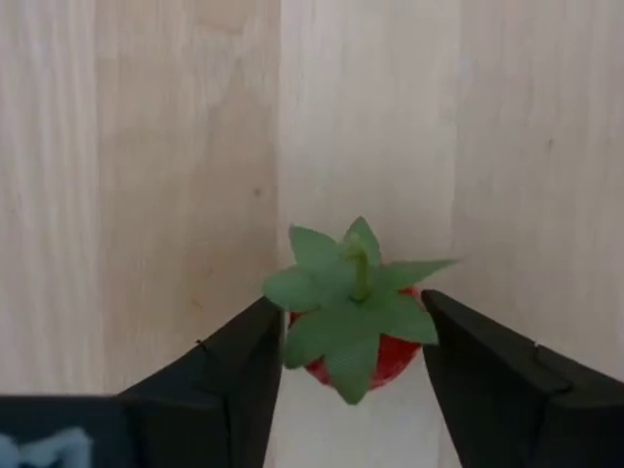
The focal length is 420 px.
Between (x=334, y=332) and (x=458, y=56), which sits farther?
(x=458, y=56)

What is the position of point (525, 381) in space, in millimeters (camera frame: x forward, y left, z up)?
(61, -31, -22)

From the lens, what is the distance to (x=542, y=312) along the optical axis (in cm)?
11.6

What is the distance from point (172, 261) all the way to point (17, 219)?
4.3cm

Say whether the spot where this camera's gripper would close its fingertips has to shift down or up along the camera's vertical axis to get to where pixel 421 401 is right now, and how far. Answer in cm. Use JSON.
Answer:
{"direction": "down", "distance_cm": 2.8}

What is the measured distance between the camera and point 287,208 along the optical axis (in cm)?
11.2

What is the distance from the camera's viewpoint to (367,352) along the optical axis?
8.5 centimetres

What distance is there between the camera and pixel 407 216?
0.368 feet

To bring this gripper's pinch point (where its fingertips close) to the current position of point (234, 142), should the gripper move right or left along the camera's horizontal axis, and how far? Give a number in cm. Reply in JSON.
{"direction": "left", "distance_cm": 3.0}

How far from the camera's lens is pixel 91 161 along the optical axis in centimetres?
11.0

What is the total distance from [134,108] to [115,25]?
2.2 cm

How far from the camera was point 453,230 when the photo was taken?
113mm

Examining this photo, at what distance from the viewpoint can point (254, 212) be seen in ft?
0.366

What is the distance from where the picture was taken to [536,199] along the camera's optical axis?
0.369ft

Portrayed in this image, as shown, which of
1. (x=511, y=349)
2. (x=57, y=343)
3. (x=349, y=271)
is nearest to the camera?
(x=511, y=349)

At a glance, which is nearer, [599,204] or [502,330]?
[502,330]

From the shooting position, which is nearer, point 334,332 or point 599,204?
point 334,332

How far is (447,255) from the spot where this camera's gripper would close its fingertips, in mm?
30

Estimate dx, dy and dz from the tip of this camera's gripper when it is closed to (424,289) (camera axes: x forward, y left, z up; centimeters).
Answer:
(0.6, -2.1, 0.4)

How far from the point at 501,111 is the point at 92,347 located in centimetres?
12.7

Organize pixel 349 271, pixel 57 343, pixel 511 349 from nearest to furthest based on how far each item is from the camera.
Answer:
pixel 511 349, pixel 349 271, pixel 57 343

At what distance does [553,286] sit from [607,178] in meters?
0.032

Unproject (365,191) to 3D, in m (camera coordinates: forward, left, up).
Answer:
(0.111, -0.014, 0.011)

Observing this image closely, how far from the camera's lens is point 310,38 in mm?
108

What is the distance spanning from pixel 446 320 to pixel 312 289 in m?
0.029

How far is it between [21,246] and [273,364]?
7.8 centimetres

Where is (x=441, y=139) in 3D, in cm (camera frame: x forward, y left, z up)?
(11.1, -3.4, 2.5)
